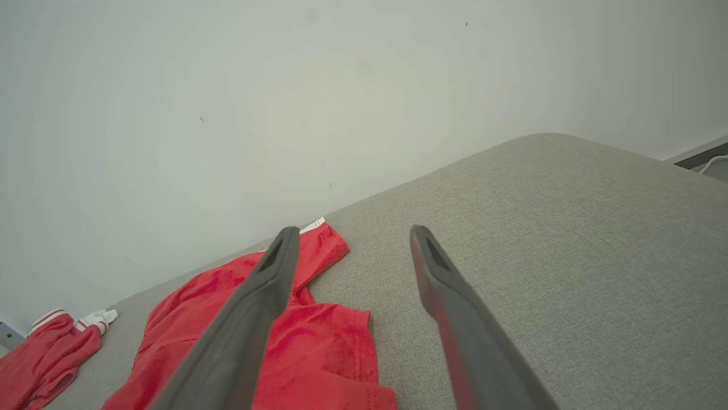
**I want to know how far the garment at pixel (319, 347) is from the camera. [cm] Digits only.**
22.2

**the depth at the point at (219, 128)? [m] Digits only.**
0.574

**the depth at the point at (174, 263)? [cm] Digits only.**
70.5

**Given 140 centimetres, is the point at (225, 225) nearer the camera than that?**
yes

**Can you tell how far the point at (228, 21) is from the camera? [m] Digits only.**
0.500

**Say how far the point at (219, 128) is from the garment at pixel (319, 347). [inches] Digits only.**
20.3

